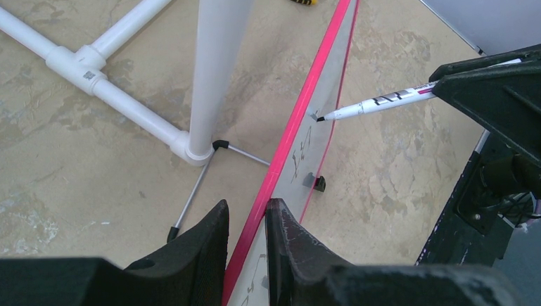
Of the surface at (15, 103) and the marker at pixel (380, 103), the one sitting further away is the surface at (15, 103).
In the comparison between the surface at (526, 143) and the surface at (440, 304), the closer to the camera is the surface at (440, 304).
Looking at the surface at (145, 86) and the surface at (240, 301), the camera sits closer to the surface at (240, 301).
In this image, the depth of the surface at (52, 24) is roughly four hundred fourteen millimetres.
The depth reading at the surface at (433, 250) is four hundred seventy-three millimetres.
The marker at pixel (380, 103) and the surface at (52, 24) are four hundred fifty-five millimetres apart.
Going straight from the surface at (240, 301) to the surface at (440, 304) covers one hundred forty-eight millimetres.
